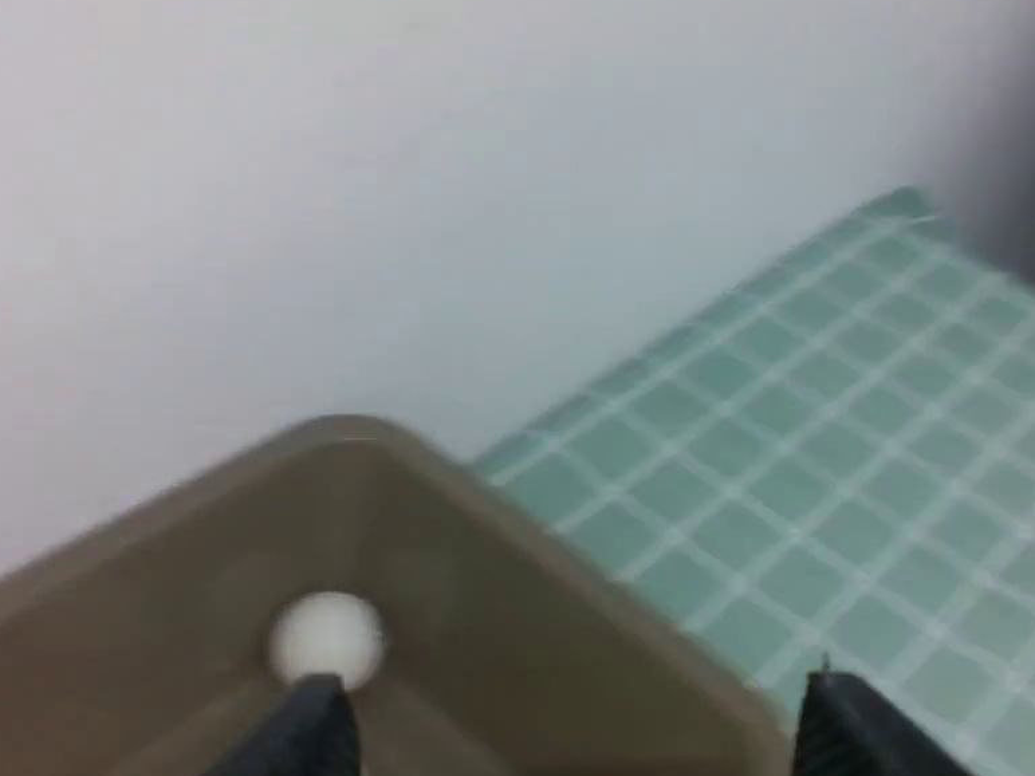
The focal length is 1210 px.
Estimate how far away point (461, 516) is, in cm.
43.9
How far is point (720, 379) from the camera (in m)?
0.665
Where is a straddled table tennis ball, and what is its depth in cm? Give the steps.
Position in the image: (325, 639)
Edges: (273, 632), (384, 647)
Size in the image = √((384 − 273)² + (647 − 632)²) = 112 px
Actual size ≈ 4.3 cm
Depth = focal length × actual size ÷ size in the image = 1210 × 4.3 ÷ 112 = 46.5 cm
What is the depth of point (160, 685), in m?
0.437
